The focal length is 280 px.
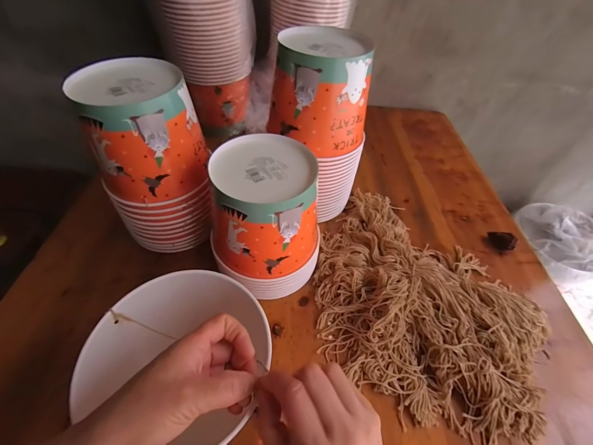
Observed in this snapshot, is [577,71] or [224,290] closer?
[224,290]

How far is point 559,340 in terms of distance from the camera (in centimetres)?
41.5

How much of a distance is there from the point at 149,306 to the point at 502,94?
3.367 ft

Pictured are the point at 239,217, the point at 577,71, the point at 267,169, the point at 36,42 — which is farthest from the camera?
the point at 36,42

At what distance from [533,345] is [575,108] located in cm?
86.3

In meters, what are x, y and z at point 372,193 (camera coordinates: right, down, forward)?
(0.159, -0.061, 0.589)

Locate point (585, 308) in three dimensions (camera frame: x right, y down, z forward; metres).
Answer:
(1.234, 0.366, 1.204)

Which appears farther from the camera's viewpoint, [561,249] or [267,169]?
[561,249]

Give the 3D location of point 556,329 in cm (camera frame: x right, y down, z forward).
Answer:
(39.0, 16.1, 42.3)

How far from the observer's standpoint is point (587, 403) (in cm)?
35.6

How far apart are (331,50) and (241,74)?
0.283 m

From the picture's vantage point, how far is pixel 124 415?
17.7 centimetres

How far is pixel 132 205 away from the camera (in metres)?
0.385

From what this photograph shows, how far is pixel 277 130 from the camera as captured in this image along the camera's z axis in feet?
1.396

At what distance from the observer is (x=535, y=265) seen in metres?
0.490

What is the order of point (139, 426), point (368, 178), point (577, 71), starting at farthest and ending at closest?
point (577, 71), point (368, 178), point (139, 426)

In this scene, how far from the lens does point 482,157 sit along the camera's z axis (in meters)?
0.976

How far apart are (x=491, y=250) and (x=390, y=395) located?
1.086 feet

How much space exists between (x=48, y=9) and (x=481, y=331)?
129.7 centimetres

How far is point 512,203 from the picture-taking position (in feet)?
3.856

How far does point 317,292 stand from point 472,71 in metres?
0.777

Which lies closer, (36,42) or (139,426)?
(139,426)

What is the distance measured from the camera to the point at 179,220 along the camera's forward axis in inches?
16.97
